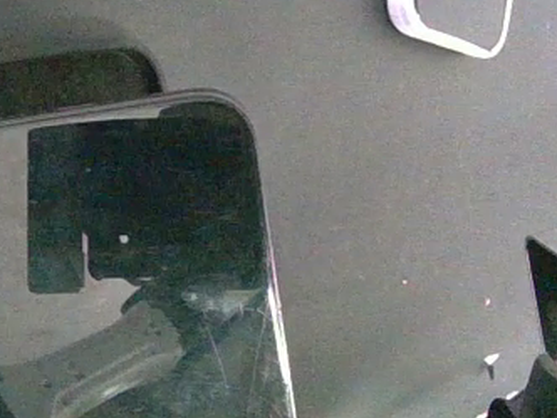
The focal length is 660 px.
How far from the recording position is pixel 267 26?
0.21m

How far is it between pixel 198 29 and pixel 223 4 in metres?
0.01

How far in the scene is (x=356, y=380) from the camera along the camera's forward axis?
27.2cm

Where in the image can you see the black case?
[15, 84]

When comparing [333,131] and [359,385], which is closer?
[333,131]

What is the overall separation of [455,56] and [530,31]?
0.07 m

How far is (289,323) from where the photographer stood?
238mm

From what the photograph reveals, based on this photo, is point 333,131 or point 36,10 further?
point 333,131

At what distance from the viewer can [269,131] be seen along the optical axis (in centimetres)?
21.9

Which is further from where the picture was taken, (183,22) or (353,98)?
(353,98)

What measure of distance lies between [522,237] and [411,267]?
0.10 metres

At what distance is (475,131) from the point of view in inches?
12.26

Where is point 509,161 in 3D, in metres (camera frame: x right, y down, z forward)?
(0.114, -0.024, 0.337)

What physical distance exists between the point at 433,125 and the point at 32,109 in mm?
180

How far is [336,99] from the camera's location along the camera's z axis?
0.24 metres

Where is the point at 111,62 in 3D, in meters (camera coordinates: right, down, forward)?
(-0.045, -0.039, 0.173)

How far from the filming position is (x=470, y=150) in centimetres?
31.0

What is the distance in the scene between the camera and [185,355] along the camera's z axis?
141mm
